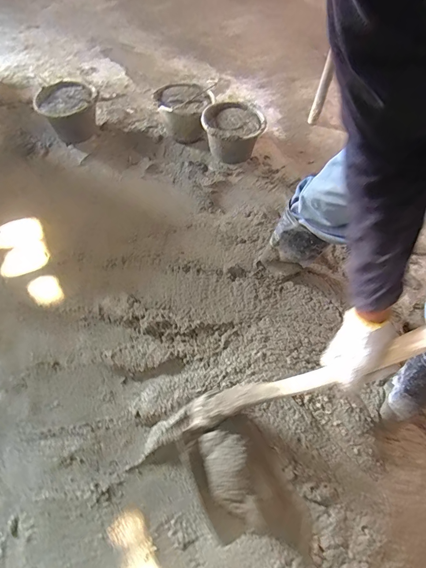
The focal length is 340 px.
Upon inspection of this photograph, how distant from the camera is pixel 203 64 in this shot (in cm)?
187.1

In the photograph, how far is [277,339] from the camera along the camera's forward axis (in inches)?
33.97

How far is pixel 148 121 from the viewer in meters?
1.598

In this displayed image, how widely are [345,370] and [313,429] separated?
32.7cm

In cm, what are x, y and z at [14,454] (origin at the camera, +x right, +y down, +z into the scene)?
(-48.2, 41.3, 83.4)

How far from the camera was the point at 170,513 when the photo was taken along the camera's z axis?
0.785 metres

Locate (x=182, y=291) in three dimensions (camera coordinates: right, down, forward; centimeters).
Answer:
(-8.7, 2.1, 97.9)

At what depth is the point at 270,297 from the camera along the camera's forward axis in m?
0.963

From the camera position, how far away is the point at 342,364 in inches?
20.23

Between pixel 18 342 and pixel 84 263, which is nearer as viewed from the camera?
pixel 18 342

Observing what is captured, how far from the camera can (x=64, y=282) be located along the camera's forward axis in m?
1.093

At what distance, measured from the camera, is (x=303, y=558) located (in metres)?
0.696

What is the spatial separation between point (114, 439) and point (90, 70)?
1831 mm

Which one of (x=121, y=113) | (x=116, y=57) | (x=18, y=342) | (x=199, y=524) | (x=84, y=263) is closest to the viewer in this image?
(x=199, y=524)

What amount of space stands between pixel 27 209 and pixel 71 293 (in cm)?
43.5

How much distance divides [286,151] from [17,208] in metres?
1.100

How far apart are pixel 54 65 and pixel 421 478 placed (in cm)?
230.9

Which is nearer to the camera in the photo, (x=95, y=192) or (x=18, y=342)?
(x=18, y=342)

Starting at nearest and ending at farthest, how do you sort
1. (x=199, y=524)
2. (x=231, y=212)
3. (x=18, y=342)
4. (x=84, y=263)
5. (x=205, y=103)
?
(x=199, y=524) < (x=18, y=342) < (x=84, y=263) < (x=231, y=212) < (x=205, y=103)

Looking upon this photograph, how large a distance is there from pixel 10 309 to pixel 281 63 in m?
1.846

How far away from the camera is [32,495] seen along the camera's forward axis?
2.565 ft

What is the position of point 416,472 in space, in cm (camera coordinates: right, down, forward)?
(46.8, 43.3, 79.1)
